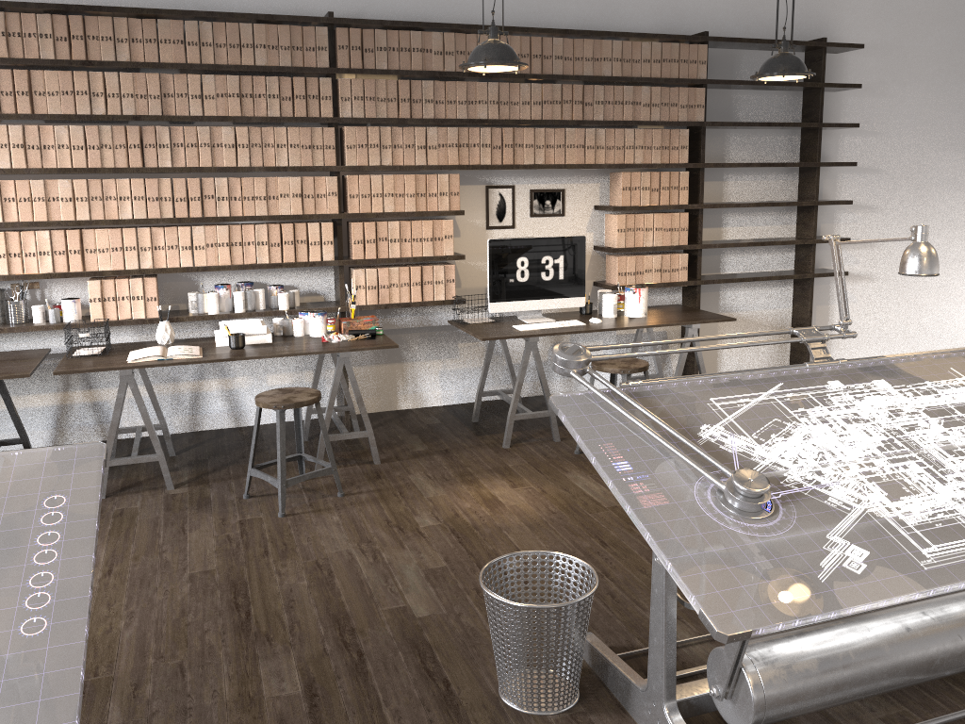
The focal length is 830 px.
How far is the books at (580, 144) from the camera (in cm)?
539.0
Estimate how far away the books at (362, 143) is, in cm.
493.7
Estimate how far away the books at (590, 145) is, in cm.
541.4
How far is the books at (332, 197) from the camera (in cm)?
492.5
